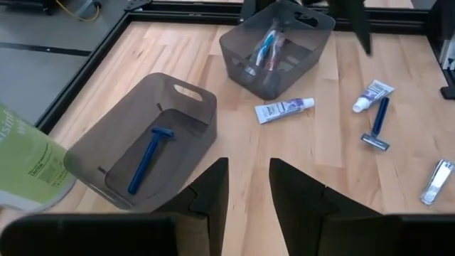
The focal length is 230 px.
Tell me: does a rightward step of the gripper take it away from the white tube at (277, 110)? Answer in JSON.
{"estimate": false}

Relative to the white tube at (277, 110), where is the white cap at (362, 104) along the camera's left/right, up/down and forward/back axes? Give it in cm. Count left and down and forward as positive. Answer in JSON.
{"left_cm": -14.5, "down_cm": -1.0, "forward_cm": -1.2}

